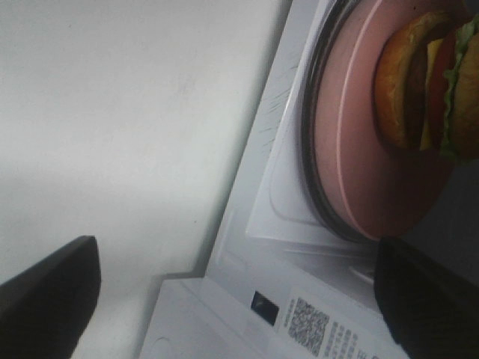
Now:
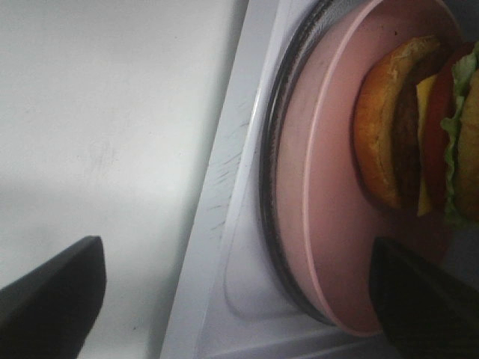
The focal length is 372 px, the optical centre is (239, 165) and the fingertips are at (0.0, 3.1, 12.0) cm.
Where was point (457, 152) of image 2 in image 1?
[454, 96]
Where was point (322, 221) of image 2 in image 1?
[349, 160]
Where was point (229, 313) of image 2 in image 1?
[271, 209]
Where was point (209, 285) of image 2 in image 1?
[260, 183]
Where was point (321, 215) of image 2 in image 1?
[348, 154]
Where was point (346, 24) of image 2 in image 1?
out of view
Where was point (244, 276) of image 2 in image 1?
[284, 188]
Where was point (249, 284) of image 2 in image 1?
[287, 196]
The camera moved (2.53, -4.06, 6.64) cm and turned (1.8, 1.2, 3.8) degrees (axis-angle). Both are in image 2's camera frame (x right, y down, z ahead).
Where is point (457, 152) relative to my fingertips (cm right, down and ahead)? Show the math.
Match in image 1: (454, 96)
Lens distortion: small
Without the rotation = (454, 96) rotated by (-1.8, -1.2, -3.8) degrees = (438, 95)
Disparity in y = 95 - 152 = -57 px
Pixels from centre = 95 - 165 = -70 px
Depth = (focal length * move down - pixels from centre * move ahead) / disparity = (372 * (-4.06) - (-70) * 6.64) / (-57) = (-1510.32 - (-464.8)) / (-57) = -1045.52 / (-57) = 18.3 cm
Right of the camera ≈ 10.6 cm
Down from the camera ≈ -0.6 cm
Offset = (right, down, depth) - fingertips = (10.6, -0.6, 18.3) - (0.0, 3.1, 12.0) = (10.6, -3.7, 6.3) cm
If I closed now, would that point be between the fingertips? no
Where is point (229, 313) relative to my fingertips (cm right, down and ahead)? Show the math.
Match in image 1: (271, 209)
Lens distortion: small
Without the rotation = (271, 209) rotated by (-1.8, -1.2, -3.8) degrees = (267, 219)
Disparity in y = 219 - 313 = -94 px
Pixels from centre = 219 - 165 = 54 px
Depth = (focal length * move down - pixels from centre * move ahead) / disparity = (372 * (-4.06) - 54 * 6.64) / (-94) = (-1510.32 - 358.56) / (-94) = -1868.88 / (-94) = 19.9 cm
Right of the camera = (x - centre x) * depth / focal length = (229 - 239) * 19.9 / 372 = -0.5 cm
Down from the camera = (y - centre y) * depth / focal length = (313 - 165) * 19.9 / 372 = 7.9 cm
Offset = (right, down, depth) - fingertips = (-0.5, 7.9, 19.9) - (0.0, 3.1, 12.0) = (-0.5, 4.8, 7.9) cm
If I closed now, would that point be between the fingertips? no
